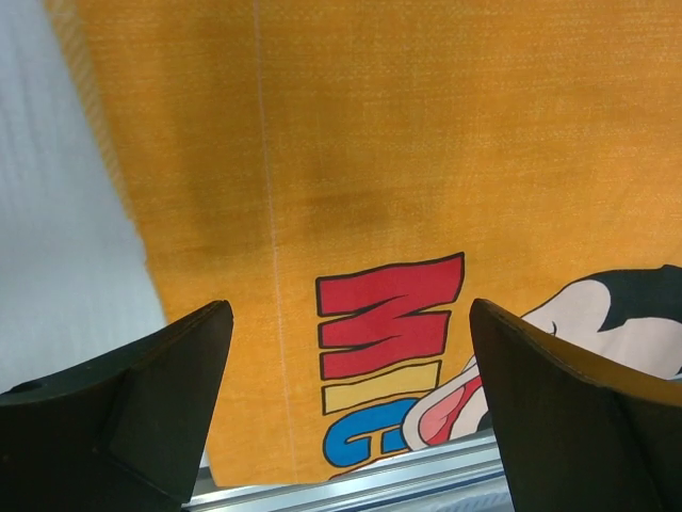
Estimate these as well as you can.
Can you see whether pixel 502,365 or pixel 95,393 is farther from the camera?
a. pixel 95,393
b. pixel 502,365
b
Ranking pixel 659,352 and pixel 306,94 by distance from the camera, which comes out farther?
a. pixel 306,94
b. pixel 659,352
b
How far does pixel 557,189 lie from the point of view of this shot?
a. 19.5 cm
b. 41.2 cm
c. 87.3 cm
a
